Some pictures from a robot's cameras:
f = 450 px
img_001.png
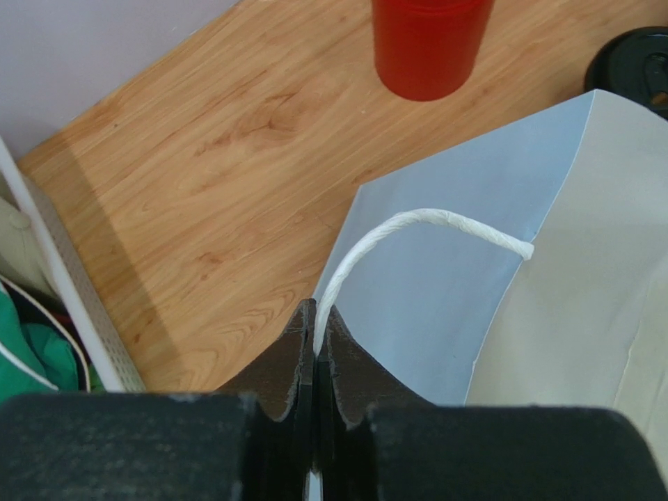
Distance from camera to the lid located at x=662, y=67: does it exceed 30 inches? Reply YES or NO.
NO
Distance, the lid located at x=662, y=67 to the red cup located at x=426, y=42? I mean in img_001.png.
7.0 inches
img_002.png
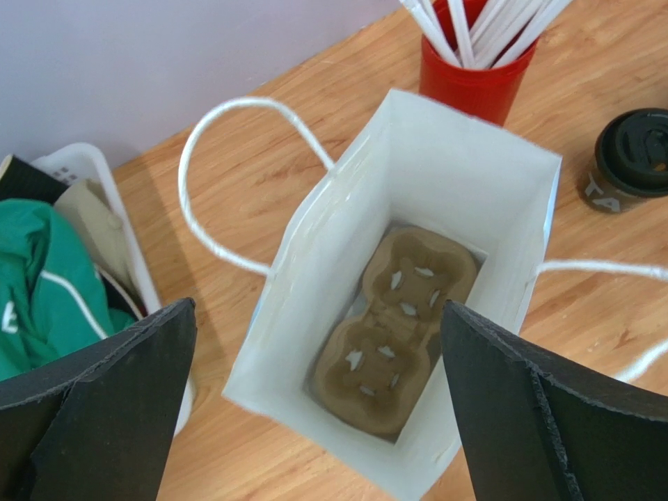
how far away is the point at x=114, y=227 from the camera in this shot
17.5 inches
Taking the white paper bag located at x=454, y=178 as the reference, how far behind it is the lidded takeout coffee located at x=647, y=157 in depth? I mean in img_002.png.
2.8 inches
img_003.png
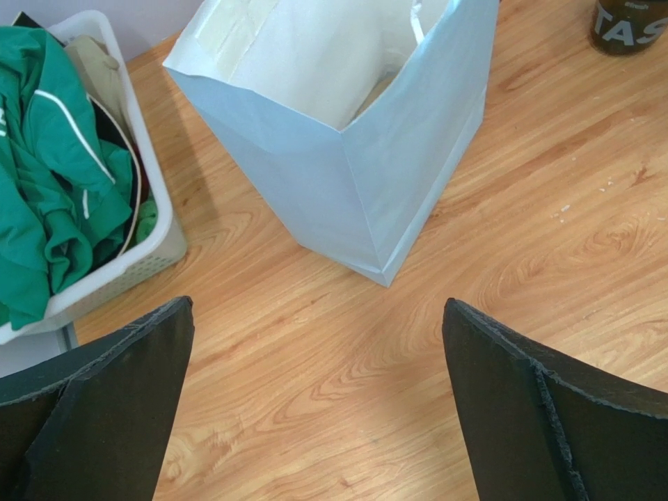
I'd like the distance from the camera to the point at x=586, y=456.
2.7 inches
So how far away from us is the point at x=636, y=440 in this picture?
2.3 inches
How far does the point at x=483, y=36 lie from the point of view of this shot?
12.7 inches
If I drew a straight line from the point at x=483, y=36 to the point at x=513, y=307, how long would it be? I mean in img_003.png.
9.1 inches
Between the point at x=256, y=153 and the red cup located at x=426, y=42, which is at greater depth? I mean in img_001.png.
The point at x=256, y=153
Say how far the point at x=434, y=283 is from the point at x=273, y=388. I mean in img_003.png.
7.4 inches
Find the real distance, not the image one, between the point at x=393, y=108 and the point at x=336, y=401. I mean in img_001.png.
17.6 inches
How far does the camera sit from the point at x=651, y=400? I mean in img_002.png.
2.9 inches
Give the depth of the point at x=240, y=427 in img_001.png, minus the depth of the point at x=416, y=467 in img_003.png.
-14.0 inches
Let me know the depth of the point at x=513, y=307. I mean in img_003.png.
16.4 inches
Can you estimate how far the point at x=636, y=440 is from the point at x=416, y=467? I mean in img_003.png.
14.5 inches
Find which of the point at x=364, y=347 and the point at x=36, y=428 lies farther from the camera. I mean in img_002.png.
The point at x=364, y=347
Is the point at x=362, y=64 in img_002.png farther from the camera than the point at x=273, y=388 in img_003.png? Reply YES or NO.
YES
